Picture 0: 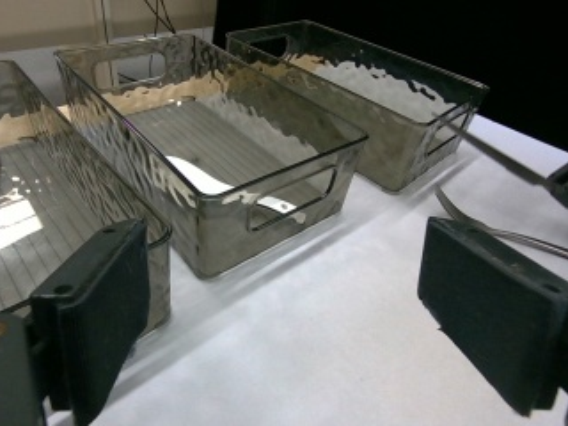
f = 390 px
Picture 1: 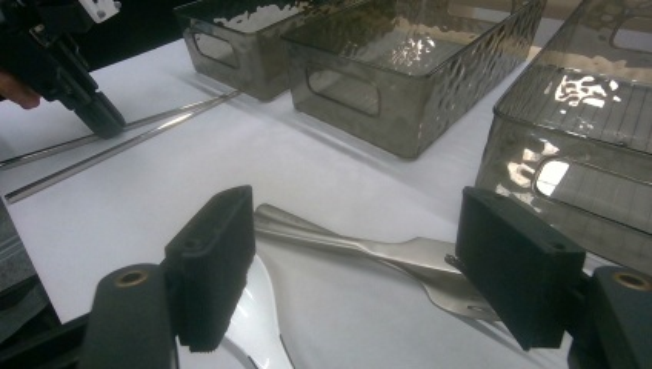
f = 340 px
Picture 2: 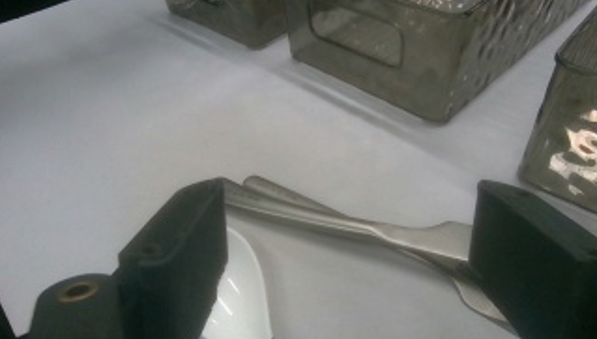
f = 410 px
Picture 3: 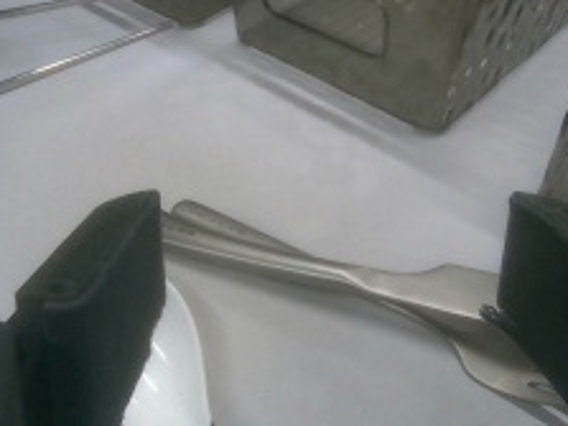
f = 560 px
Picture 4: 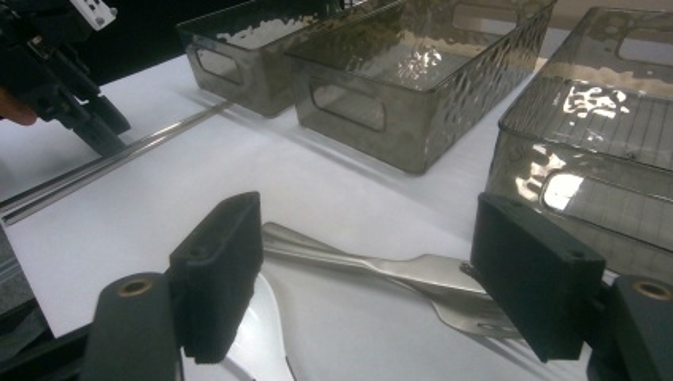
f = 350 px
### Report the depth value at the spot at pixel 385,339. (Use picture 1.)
18.2 cm.

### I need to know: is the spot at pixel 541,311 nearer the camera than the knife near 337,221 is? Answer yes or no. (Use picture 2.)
Yes.

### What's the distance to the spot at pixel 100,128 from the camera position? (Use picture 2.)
31.0 cm.

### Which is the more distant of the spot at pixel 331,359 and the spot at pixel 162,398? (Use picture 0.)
The spot at pixel 331,359.

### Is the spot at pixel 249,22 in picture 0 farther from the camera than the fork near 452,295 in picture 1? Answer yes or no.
Yes.

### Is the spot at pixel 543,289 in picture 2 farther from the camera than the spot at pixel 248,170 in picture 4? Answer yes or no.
No.

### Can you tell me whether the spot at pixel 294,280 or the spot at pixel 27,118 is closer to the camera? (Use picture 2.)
The spot at pixel 294,280.

